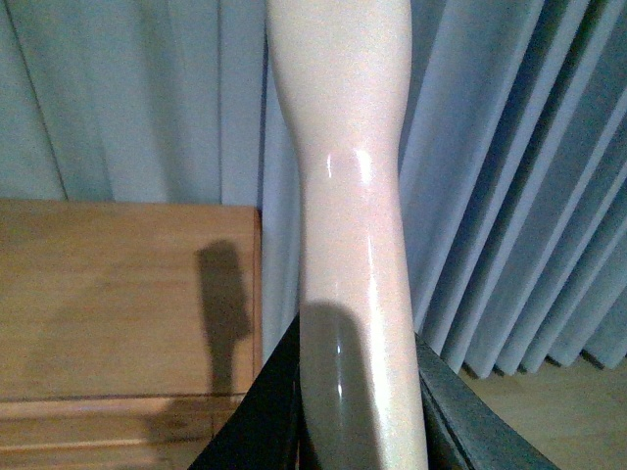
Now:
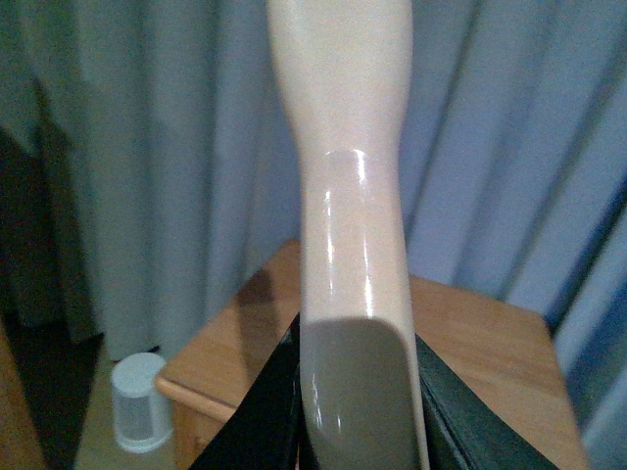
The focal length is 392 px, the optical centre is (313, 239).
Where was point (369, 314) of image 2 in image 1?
moved
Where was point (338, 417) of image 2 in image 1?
moved
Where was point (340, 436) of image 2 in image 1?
moved
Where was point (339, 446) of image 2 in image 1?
moved
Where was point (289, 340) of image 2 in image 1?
on the gripper
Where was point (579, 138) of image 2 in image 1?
out of view
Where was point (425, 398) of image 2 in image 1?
on the gripper
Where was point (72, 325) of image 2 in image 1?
hidden
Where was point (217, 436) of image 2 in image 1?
on the gripper
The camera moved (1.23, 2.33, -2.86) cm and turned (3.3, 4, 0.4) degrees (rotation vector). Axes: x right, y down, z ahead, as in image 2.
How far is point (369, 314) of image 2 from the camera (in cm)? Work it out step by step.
Match in image 1: it moved, so can't triangulate
Depth by eye ≈ 7.4 cm
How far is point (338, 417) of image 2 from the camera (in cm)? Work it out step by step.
Match in image 1: it moved, so can't triangulate
Depth by eye ≈ 6.9 cm
